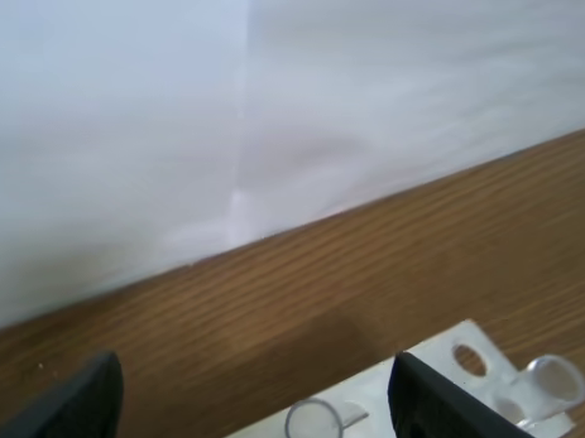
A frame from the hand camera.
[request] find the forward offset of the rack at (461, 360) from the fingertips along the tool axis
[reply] approximately 6.8 centimetres
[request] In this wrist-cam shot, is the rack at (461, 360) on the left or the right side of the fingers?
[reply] right
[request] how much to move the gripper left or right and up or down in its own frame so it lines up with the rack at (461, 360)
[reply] 8.7 centimetres to the right, 5.6 centimetres down
